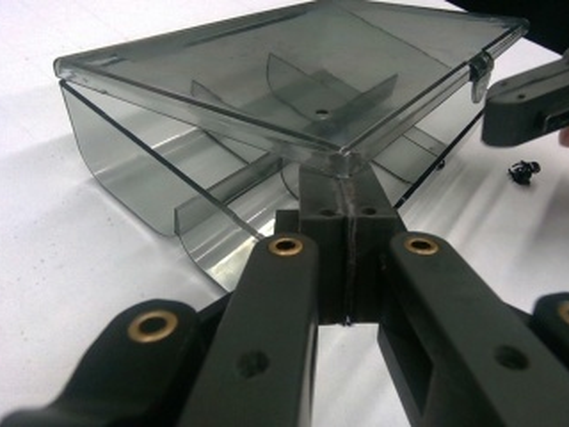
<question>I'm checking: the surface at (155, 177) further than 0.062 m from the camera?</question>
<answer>yes</answer>
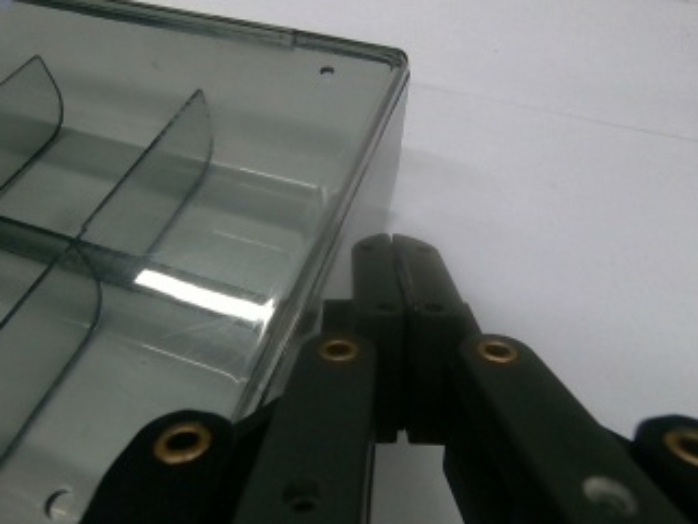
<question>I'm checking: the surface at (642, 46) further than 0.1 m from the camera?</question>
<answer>yes</answer>
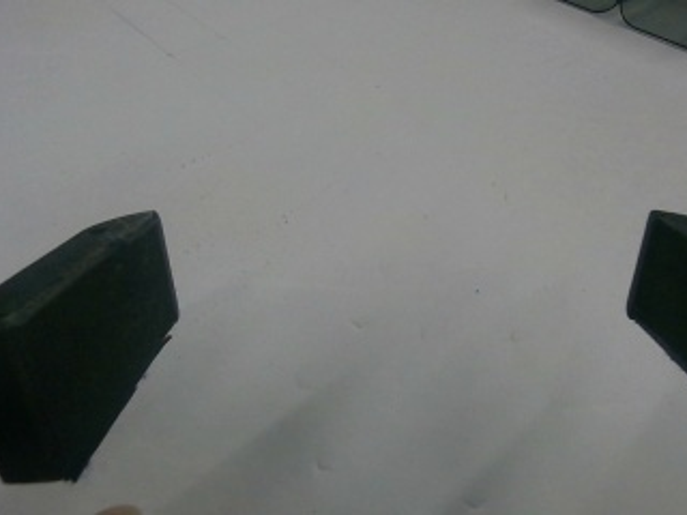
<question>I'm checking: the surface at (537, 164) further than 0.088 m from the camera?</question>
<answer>yes</answer>
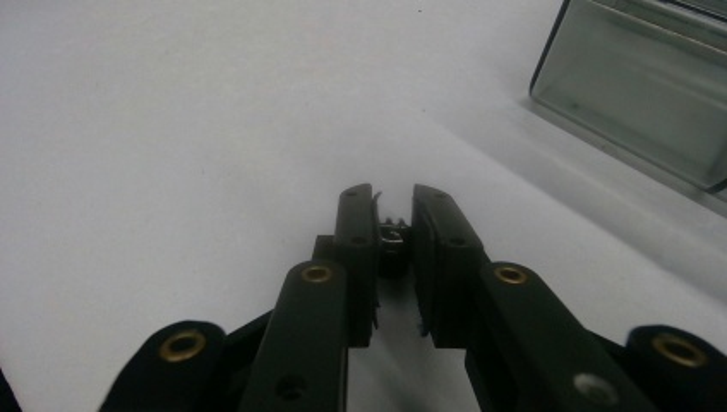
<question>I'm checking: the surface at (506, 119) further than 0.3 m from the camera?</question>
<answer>no</answer>
